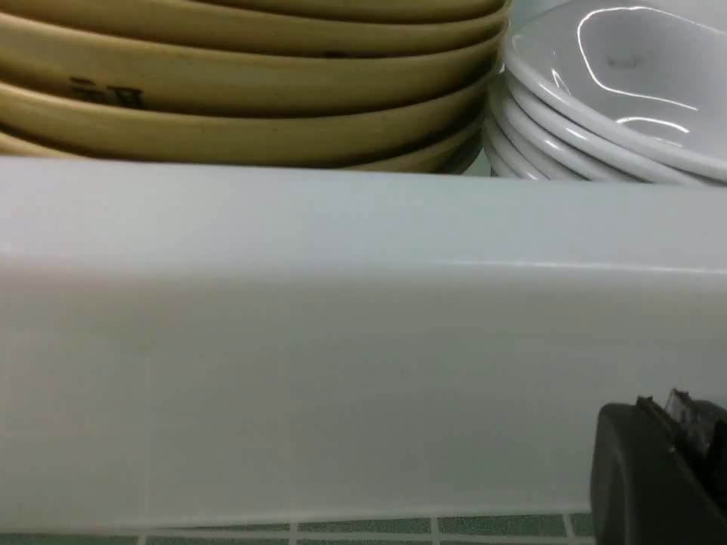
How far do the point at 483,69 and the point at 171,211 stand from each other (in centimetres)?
14.6

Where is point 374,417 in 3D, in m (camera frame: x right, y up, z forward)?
(0.002, -0.032, 0.148)

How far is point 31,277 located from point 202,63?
0.283 ft

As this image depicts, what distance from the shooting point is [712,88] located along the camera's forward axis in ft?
0.846

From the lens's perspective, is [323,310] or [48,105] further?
[48,105]

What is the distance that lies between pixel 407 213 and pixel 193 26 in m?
0.088

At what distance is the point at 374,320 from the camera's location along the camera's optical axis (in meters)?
0.125

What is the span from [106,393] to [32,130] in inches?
3.94

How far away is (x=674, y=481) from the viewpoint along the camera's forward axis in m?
0.084

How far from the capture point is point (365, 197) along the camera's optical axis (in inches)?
5.06

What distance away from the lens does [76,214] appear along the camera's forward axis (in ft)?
0.396

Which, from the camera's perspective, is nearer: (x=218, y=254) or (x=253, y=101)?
(x=218, y=254)

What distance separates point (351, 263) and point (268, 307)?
0.056 feet

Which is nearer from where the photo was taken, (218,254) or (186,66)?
(218,254)

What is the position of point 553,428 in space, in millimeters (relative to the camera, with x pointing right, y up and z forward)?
(43, -36, 154)

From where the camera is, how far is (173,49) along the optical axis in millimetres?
177

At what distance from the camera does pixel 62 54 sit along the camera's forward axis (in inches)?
7.17

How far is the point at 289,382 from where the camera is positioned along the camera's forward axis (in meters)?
0.138

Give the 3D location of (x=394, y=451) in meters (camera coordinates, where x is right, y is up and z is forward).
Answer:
(0.007, -0.042, 0.159)

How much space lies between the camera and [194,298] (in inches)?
4.70

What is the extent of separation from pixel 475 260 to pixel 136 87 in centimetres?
11.4
